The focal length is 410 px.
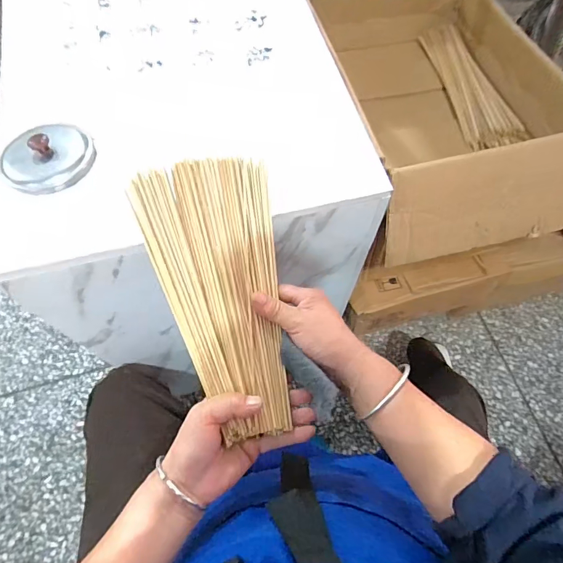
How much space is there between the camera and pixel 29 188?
476mm

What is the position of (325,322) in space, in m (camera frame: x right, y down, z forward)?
(0.042, 0.039, 0.384)

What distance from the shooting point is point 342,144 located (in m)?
0.507

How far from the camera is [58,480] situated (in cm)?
98.7

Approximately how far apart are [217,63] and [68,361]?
0.888 metres

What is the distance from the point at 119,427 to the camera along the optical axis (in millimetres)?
567

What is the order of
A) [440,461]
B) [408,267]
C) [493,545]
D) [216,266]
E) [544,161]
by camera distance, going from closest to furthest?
1. [493,545]
2. [440,461]
3. [216,266]
4. [544,161]
5. [408,267]

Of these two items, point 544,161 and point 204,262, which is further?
point 544,161

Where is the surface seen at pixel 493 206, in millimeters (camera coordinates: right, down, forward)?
(296, -105, 568)

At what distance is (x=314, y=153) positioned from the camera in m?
0.510

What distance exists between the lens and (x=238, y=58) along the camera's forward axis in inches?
22.14

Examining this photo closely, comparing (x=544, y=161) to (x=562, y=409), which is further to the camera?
(x=562, y=409)

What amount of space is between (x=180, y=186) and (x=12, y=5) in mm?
484

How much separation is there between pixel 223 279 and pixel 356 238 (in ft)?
0.729

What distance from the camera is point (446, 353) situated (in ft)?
3.651

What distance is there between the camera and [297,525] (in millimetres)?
328

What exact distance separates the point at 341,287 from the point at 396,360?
1.732ft

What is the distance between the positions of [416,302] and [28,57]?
1007mm

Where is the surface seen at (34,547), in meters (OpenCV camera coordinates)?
(-0.563, 0.608, 0.930)

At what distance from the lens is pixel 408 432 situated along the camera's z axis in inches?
13.44

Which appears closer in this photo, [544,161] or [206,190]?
[206,190]

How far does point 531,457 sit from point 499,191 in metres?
0.777

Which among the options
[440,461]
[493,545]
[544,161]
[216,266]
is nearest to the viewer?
[493,545]
